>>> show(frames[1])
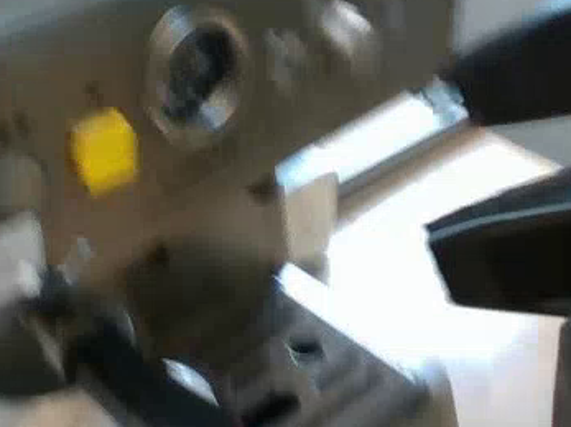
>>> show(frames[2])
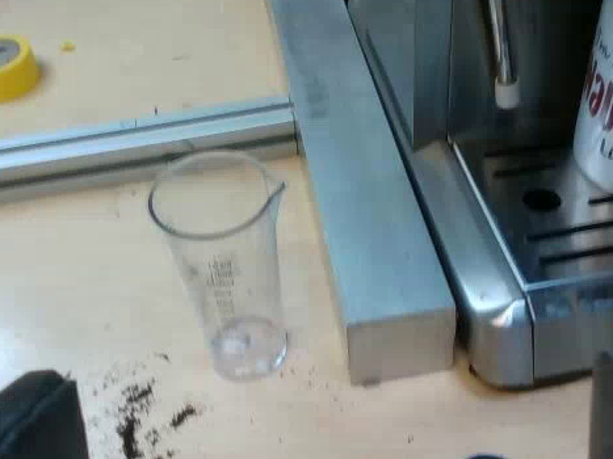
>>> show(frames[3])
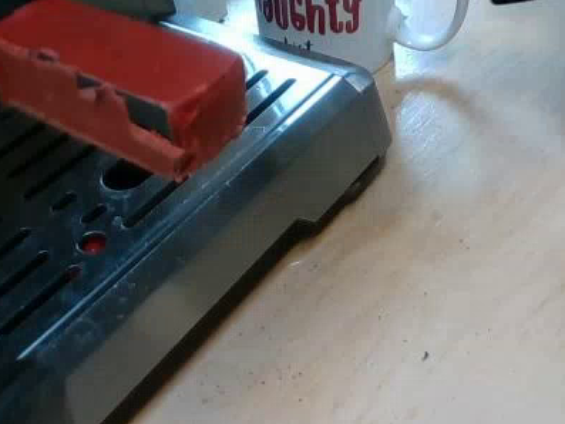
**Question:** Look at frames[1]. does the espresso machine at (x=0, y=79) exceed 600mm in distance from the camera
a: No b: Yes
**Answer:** a

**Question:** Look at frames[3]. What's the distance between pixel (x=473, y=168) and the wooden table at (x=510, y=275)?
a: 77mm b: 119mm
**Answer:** a

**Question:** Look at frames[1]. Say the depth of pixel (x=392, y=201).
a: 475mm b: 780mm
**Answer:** b

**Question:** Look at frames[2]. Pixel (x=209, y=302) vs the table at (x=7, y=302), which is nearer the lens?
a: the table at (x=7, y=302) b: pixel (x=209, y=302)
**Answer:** b

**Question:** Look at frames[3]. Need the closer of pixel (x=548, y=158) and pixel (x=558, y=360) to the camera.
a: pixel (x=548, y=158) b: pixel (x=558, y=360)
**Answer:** b

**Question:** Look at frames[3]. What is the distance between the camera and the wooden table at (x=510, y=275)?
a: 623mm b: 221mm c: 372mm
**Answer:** c

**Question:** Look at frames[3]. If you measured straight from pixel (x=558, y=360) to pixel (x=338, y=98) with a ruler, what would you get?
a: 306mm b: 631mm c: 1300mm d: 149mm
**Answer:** d

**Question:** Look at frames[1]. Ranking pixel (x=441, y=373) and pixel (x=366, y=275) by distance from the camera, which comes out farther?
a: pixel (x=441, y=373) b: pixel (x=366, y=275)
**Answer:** b

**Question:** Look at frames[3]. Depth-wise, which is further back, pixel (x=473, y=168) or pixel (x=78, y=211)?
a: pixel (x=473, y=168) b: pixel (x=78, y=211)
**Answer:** a

